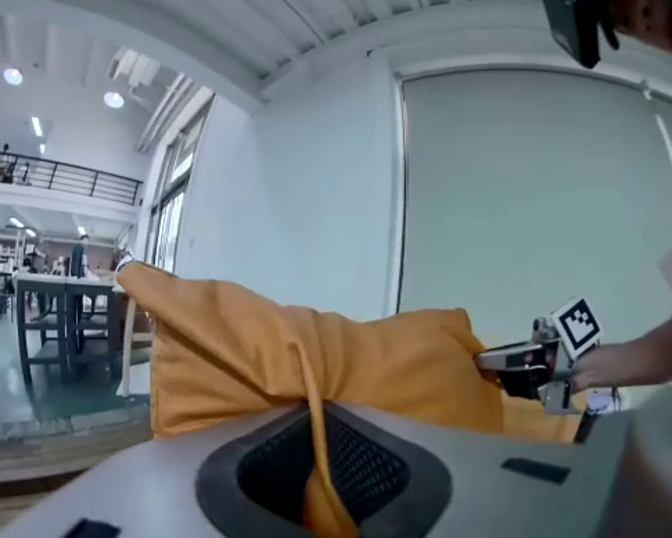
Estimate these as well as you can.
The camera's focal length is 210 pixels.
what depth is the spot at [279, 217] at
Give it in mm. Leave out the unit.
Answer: 1249
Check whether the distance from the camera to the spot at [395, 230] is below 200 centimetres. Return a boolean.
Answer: true
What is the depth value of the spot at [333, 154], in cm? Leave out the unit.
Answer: 110.5
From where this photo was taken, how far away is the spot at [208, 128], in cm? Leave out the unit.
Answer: 216.1
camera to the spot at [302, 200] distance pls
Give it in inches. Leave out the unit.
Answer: 46.1
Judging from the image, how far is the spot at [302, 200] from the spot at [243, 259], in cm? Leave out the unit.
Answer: 60.3
